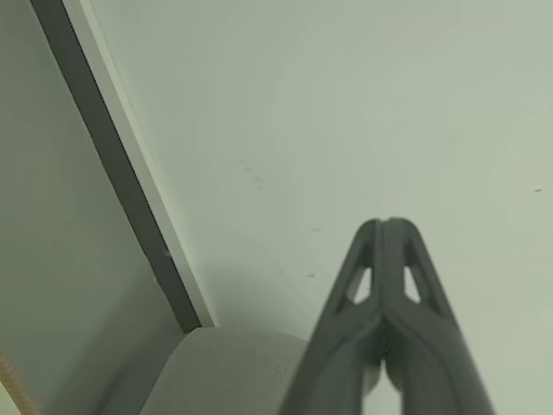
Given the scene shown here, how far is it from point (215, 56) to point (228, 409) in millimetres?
444

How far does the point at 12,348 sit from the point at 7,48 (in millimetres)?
340

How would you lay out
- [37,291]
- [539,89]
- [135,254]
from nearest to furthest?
[539,89] < [37,291] < [135,254]

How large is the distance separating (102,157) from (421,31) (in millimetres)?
457

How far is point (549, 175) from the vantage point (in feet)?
2.02

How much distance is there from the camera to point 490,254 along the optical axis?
69.9 cm

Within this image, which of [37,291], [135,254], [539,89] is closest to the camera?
[539,89]

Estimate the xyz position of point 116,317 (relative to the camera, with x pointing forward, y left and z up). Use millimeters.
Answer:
(816, 229, -161)

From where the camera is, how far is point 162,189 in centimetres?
77.3

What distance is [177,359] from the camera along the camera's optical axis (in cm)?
80.3

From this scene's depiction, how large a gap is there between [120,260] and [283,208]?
0.27 m

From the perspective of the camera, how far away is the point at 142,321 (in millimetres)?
872

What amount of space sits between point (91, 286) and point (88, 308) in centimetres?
2.9

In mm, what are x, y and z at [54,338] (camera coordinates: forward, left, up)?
(704, 271, -164)

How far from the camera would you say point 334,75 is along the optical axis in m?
0.62

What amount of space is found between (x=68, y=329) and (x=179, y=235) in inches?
7.52

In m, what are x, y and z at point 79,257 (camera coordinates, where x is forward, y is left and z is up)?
(0.754, 0.257, -0.068)

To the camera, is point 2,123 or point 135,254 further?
point 135,254

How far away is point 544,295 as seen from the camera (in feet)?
2.33

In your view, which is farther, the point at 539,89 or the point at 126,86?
the point at 126,86

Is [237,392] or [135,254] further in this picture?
[135,254]

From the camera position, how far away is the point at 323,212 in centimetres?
73.0

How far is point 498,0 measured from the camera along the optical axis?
525 mm
